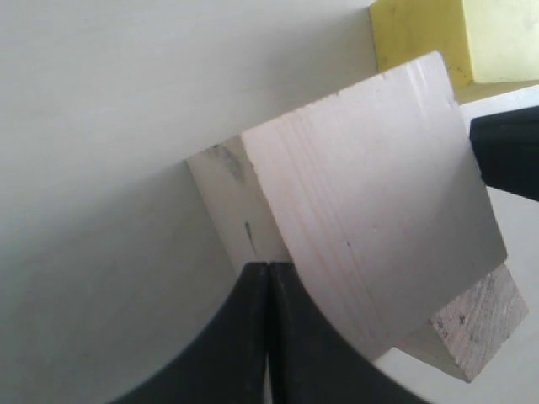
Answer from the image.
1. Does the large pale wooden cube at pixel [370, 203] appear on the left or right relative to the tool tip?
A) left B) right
B
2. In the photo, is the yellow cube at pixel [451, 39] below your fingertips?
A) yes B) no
B
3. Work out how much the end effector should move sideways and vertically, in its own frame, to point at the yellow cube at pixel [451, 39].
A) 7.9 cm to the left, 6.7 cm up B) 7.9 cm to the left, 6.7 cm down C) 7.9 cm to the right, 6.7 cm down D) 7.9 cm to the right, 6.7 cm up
D
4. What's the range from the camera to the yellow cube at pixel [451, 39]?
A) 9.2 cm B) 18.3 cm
B
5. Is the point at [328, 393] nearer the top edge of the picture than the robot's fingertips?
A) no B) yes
A
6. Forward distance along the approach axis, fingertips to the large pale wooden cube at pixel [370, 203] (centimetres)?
1.9 cm
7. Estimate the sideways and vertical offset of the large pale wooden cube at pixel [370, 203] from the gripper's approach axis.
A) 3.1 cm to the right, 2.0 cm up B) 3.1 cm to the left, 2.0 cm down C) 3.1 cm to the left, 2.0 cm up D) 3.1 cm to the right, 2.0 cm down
A
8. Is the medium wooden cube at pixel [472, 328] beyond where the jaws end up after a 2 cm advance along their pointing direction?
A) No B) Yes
B
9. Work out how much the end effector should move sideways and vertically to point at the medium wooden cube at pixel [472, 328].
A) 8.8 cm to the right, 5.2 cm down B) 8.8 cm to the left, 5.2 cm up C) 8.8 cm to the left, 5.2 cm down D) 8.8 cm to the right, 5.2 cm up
A
